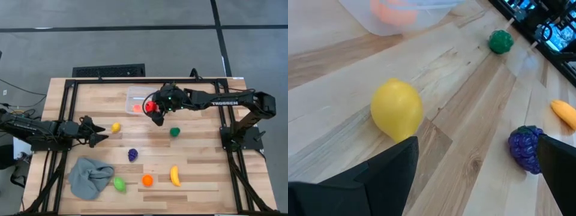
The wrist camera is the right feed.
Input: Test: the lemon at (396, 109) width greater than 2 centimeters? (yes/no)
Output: yes
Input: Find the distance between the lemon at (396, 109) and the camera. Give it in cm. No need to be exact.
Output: about 15 centimeters
